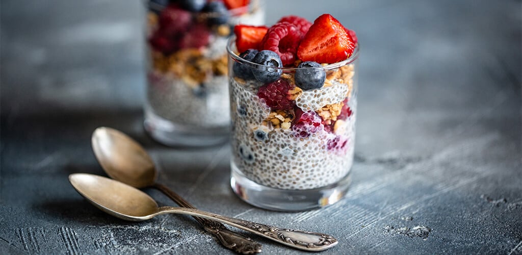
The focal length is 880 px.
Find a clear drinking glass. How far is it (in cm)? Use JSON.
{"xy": [292, 136], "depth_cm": 42.8}
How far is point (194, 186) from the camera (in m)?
0.476
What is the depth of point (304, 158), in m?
0.435
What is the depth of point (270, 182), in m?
0.445
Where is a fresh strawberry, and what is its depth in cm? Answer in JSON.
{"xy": [325, 42], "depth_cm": 41.9}
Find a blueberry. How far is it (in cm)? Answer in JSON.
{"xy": [267, 66], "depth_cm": 41.6}
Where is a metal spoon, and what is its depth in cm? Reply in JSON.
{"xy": [148, 209], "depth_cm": 43.6}
